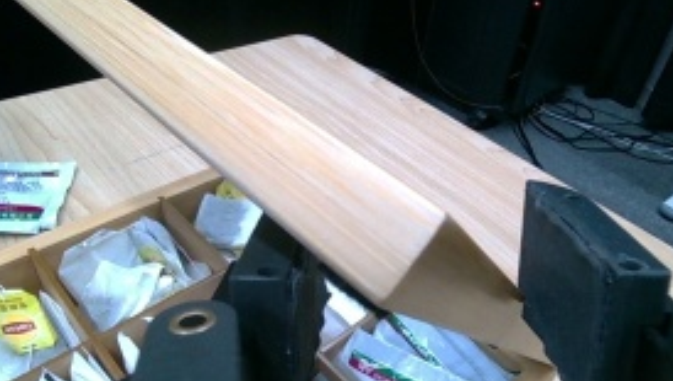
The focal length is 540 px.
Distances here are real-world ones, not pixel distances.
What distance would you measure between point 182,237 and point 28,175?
0.205 metres

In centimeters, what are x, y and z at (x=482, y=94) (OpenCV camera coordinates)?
(48.9, -32.0, 174.9)

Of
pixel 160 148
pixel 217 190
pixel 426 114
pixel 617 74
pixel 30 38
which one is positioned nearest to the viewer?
pixel 217 190

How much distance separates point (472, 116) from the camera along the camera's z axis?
5.965 ft

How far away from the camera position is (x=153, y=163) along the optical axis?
463 millimetres

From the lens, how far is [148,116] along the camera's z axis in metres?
0.519

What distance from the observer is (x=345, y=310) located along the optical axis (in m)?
0.268

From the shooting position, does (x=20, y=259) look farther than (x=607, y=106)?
No

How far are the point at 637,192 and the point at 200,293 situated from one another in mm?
1731

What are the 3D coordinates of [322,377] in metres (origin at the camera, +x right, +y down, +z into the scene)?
(-0.006, 0.084, 0.242)

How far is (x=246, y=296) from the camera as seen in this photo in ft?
0.236

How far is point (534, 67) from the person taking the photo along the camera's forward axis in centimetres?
170.6

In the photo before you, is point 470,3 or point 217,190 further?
point 470,3

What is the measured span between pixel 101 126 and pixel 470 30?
4.588ft

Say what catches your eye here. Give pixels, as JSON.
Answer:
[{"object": "long plank", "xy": [229, 138]}]

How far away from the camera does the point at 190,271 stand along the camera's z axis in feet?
0.923

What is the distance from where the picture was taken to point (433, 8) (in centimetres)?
169.2

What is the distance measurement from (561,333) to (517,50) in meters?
1.707
